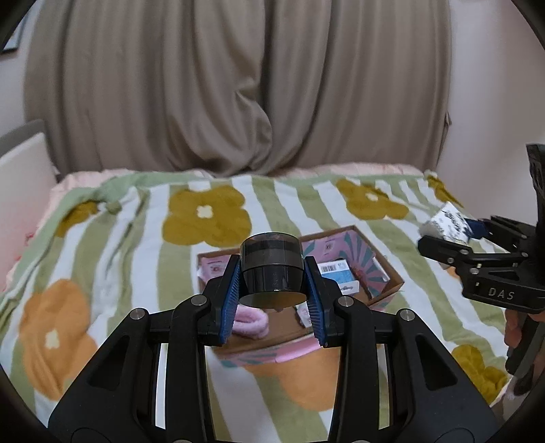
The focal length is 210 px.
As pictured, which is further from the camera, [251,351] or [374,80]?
[374,80]

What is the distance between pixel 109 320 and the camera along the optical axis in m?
0.293

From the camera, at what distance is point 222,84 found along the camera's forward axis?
631mm

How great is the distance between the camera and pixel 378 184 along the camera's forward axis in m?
0.847

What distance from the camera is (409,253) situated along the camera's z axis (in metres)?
0.484

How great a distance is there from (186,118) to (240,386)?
2.661 feet

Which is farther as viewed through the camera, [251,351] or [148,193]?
[148,193]

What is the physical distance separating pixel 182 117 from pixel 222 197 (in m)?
0.346

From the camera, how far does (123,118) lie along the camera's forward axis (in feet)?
2.084

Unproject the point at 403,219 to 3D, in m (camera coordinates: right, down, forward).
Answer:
(0.442, 0.034, 0.613)

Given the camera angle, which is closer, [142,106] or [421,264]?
[421,264]

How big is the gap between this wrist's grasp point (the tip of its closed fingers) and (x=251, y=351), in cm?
17.9

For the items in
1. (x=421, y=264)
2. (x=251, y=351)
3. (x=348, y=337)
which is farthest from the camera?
(x=421, y=264)

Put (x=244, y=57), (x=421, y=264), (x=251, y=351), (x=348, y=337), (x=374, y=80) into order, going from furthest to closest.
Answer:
(x=374, y=80), (x=244, y=57), (x=421, y=264), (x=251, y=351), (x=348, y=337)

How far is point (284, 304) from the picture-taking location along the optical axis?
0.109m

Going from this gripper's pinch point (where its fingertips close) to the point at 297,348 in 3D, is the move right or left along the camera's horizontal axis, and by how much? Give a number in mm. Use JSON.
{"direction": "right", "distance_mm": 41}

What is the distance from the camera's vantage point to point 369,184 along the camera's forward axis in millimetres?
845

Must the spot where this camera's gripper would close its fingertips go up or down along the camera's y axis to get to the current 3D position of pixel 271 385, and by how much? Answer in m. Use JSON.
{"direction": "down", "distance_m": 0.249}

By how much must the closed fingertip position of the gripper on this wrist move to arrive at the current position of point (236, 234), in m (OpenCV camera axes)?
(-0.094, 0.032, 0.418)

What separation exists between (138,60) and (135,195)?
523mm

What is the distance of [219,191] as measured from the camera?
68.9 centimetres

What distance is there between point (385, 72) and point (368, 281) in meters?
0.926

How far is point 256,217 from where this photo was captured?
2.014ft

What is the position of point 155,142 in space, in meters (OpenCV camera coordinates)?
(-0.492, -0.279, 0.756)

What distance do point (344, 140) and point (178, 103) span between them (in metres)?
0.730

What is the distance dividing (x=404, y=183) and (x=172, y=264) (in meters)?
1.015

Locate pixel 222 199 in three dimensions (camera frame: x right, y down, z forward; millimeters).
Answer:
(-159, -32, 657)
